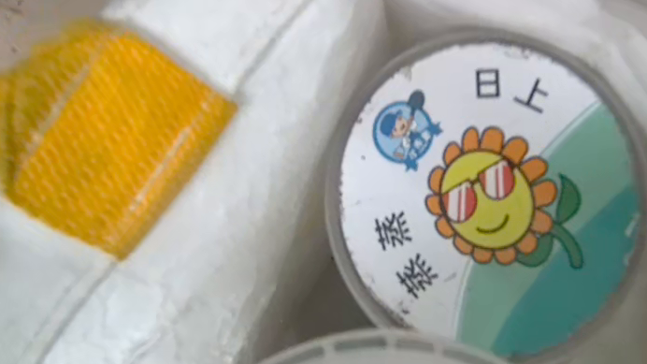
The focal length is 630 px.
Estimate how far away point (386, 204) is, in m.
0.16
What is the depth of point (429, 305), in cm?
15.4
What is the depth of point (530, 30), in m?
0.17
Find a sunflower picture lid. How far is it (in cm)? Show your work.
Location: (484, 199)
Edge pixels: (339, 148), (643, 235)
Size in pixels = sqrt((643 - 339)^2 + (235 - 148)^2) = 316 px
Physical size: about 7.8 cm
Distance from the camera = focal length * physical size / size in pixels = 630 * 7.8 / 316 = 15.6 cm
